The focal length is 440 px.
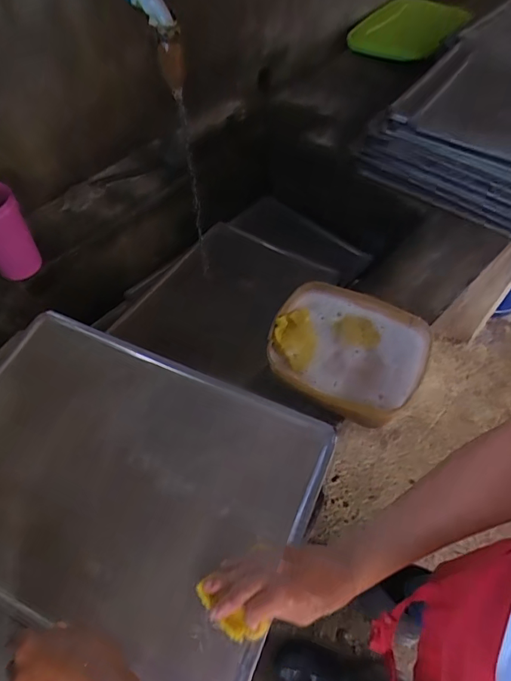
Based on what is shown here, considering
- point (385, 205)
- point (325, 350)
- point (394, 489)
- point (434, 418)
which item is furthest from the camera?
point (434, 418)

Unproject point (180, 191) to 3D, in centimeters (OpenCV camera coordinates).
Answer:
(-14.9, -29.2, 86.6)

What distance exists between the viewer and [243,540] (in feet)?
1.555

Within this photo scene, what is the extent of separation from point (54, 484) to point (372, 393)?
0.409 m

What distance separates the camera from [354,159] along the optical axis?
85.6cm

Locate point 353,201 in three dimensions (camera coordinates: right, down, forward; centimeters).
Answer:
(19.1, -27.4, 89.7)

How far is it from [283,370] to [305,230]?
19.79 inches

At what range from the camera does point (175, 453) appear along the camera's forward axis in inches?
20.43

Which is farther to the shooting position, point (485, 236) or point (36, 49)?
point (485, 236)

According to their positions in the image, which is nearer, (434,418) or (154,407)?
(154,407)

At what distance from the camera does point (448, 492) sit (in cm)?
39.0

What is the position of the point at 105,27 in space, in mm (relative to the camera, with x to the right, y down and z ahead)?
(-245, -508, 716)

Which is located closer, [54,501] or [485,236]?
[54,501]

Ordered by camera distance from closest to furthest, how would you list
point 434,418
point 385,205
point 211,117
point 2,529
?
point 2,529, point 385,205, point 211,117, point 434,418

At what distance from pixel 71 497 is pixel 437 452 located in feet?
3.598

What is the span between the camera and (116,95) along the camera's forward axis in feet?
2.629

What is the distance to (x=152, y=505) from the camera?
19.34 inches

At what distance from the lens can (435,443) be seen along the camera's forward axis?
4.300ft

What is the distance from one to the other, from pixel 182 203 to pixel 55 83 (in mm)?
291

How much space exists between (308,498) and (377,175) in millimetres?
612

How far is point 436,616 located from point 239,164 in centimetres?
87.4

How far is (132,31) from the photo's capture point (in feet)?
2.417

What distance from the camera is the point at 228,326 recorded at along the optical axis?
38.19 inches
